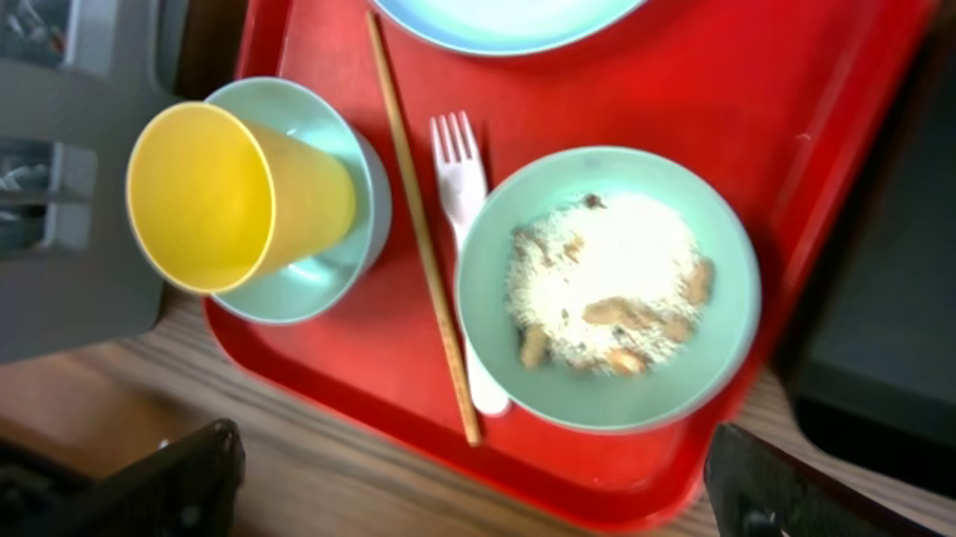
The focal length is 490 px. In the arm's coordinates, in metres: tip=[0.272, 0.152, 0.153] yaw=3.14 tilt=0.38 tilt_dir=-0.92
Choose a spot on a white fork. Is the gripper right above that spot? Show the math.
White fork: pixel (463, 185)
Where the gripper would land: (547, 298)
Offset right in the picture ≈ -0.044 m
Offset up in the picture ≈ 0.056 m
Picture right, in the arm's axes = (cos(yaw), sin(yaw)) = (cos(3.14), sin(3.14)) = (-1.000, 0.002)
Picture up, in the arm's axes = (-sin(yaw), cos(yaw)) = (-0.002, -1.000)
Move = offset right * picture right + offset up * picture up = -0.044 * (-1.000, 0.002) + 0.056 * (-0.002, -1.000) = (0.044, -0.056) m
Goal = tip + move = (0.272, 0.152) + (0.044, -0.056) = (0.316, 0.096) m
Length of the move = sqrt(0.044^2 + (-0.056)^2) = 0.071 m
Lined up (within 0.02 m)? 0.071 >= 0.02, so no
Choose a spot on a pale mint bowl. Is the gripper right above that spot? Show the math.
Pale mint bowl: pixel (599, 403)
Where the gripper would land: (547, 298)
Offset right in the picture ≈ 0.027 m
Offset up in the picture ≈ -0.046 m
Picture right, in the arm's axes = (cos(yaw), sin(yaw)) = (cos(3.14), sin(3.14)) = (-1.000, 0.002)
Picture up, in the arm's axes = (-sin(yaw), cos(yaw)) = (-0.002, -1.000)
Move = offset right * picture right + offset up * picture up = 0.027 * (-1.000, 0.002) + (-0.046) * (-0.002, -1.000) = (-0.027, 0.046) m
Goal = tip + move = (0.272, 0.152) + (-0.027, 0.046) = (0.245, 0.198) m
Length of the move = sqrt((-0.027)^2 + 0.046^2) = 0.053 m
Lined up (within 0.02 m)? 0.053 >= 0.02, so no
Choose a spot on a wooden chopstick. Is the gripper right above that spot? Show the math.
Wooden chopstick: pixel (436, 290)
Where the gripper would land: (547, 298)
Offset right in the picture ≈ -0.060 m
Offset up in the picture ≈ 0.001 m
Picture right, in the arm's axes = (cos(yaw), sin(yaw)) = (cos(3.14), sin(3.14)) = (-1.000, 0.002)
Picture up, in the arm's axes = (-sin(yaw), cos(yaw)) = (-0.002, -1.000)
Move = offset right * picture right + offset up * picture up = -0.060 * (-1.000, 0.002) + 0.001 * (-0.002, -1.000) = (0.060, -0.001) m
Goal = tip + move = (0.272, 0.152) + (0.060, -0.001) = (0.332, 0.151) m
Length of the move = sqrt(0.060^2 + (-0.001)^2) = 0.060 m
Lined up (within 0.02 m)? 0.060 >= 0.02, so no
